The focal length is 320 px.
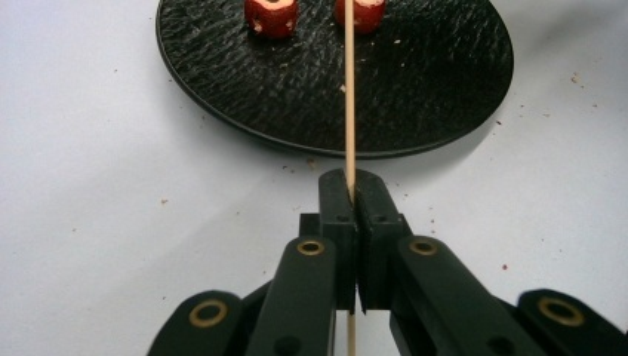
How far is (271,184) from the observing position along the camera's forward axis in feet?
0.51

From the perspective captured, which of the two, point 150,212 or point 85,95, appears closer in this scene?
point 150,212

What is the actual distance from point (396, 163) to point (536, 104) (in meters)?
0.11

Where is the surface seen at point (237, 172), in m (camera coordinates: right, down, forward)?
(-0.037, -0.003, 0.157)

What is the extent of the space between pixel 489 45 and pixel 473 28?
1.8 cm

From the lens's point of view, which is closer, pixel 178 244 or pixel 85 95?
pixel 178 244

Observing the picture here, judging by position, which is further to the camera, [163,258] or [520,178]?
[520,178]

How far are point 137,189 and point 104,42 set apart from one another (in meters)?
0.11

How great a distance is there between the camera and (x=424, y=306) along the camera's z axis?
0.06 meters

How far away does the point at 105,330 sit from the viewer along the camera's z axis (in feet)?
0.39

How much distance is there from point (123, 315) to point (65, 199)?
0.06m

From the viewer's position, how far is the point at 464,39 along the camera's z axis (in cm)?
20.0

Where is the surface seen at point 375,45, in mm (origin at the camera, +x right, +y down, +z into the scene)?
(38, -83, 201)

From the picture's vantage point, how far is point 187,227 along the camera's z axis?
14.2 centimetres

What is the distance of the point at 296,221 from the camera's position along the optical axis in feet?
0.48

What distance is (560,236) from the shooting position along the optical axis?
15.4 centimetres

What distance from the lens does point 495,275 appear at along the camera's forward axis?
0.14 m

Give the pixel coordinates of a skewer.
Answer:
(350, 89)
